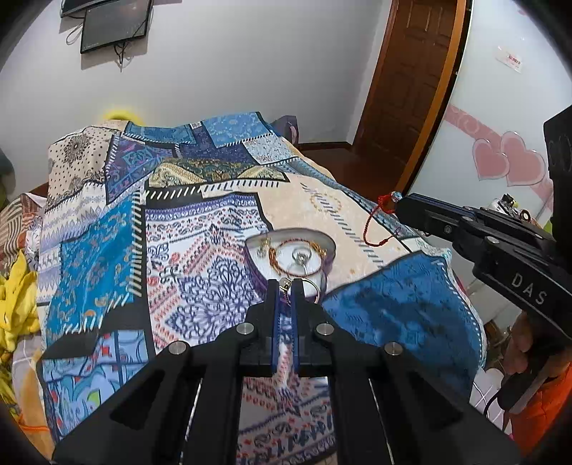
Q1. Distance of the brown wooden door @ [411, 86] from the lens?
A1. 1.301 meters

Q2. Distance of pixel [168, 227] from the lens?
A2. 0.252 meters

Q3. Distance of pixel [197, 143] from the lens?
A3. 0.626 meters

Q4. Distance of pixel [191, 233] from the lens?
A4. 0.252 meters

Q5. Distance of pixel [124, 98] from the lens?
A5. 0.830 meters

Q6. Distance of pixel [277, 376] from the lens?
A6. 0.151 meters

